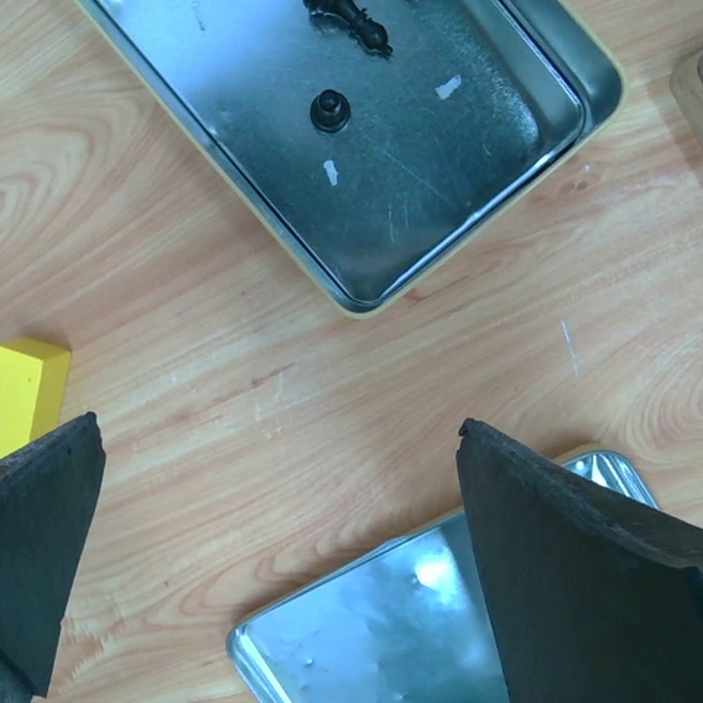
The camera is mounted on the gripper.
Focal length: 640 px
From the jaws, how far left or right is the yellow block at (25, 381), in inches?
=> 4.3 in left
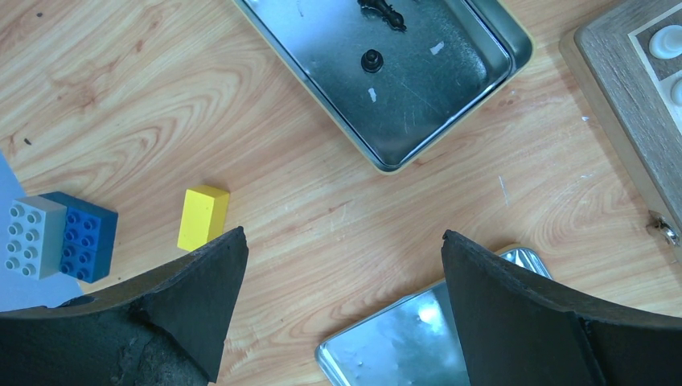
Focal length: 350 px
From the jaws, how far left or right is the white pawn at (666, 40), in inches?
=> 7.1 in right
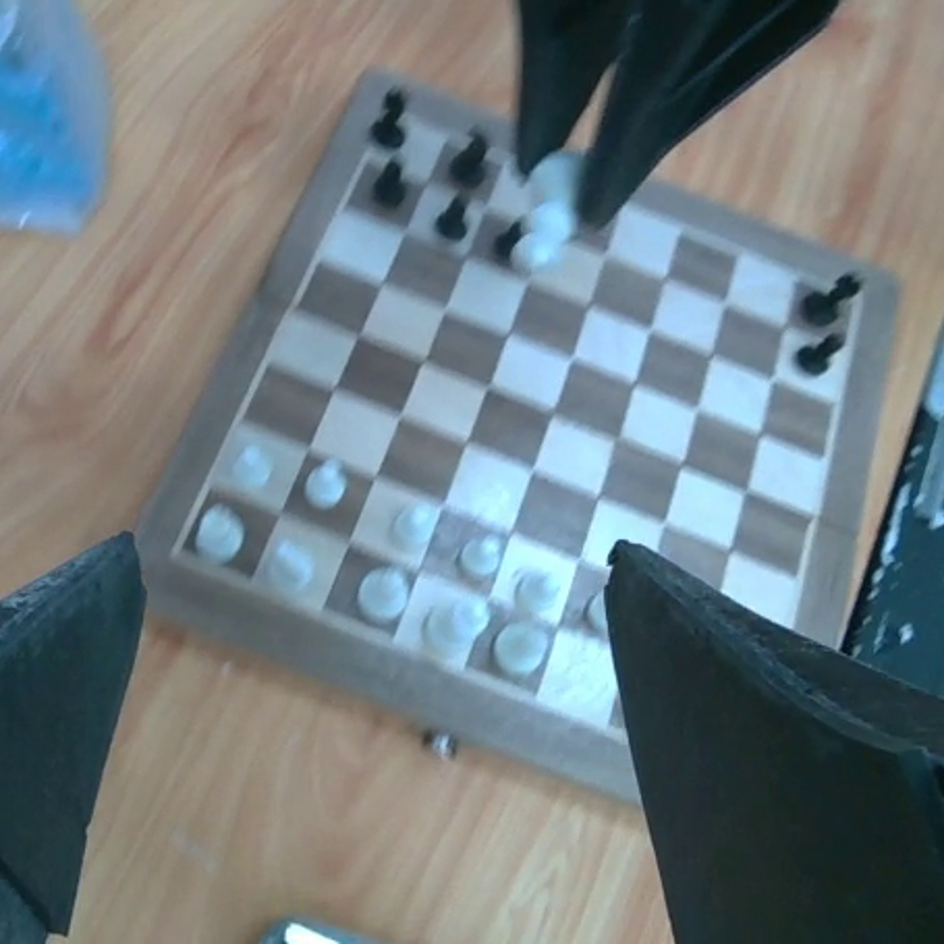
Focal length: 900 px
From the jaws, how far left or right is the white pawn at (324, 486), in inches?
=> 0.9 in left
